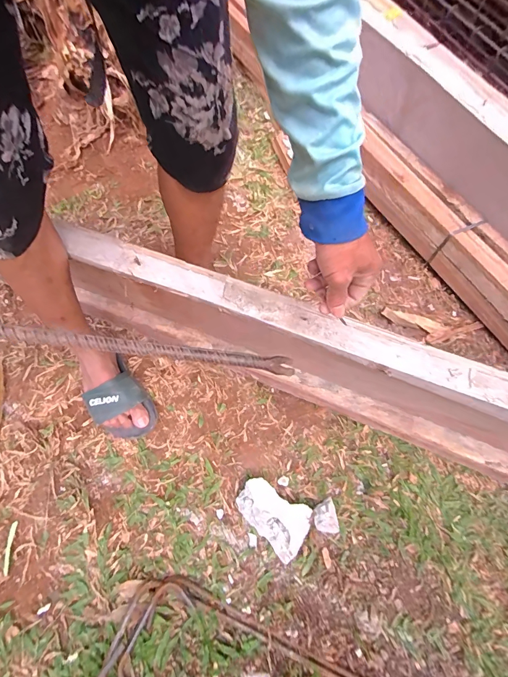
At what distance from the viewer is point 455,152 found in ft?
3.111

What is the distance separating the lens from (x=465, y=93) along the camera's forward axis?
0.875 meters

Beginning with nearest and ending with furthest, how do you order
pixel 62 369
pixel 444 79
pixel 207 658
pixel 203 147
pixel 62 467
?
pixel 203 147
pixel 207 658
pixel 62 467
pixel 62 369
pixel 444 79

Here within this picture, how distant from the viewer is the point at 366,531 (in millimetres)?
720

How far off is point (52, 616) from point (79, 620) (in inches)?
1.86

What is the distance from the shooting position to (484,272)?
899mm

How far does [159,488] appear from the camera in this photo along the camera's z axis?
0.732 meters

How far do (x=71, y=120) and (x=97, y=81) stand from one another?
81.3cm

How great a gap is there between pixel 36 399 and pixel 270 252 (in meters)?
0.666

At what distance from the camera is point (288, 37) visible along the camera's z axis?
277mm

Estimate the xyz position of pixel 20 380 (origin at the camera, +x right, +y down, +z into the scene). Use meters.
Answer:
(-0.519, 0.094, 0.820)

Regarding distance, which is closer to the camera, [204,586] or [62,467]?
[204,586]

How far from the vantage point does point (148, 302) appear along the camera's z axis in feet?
2.444

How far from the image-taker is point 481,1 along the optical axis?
156.6 cm

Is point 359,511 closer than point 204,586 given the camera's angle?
No

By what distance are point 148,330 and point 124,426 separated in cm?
20.4

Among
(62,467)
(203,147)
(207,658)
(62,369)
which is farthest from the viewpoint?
(62,369)

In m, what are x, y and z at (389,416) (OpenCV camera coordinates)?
(0.257, 0.149, 0.700)

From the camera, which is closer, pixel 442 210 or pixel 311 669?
pixel 311 669

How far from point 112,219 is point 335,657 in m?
1.077

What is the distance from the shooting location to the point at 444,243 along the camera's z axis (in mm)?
973

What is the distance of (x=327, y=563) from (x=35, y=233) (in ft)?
2.415

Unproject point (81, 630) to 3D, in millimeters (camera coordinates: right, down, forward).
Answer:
(-291, 493, 621)
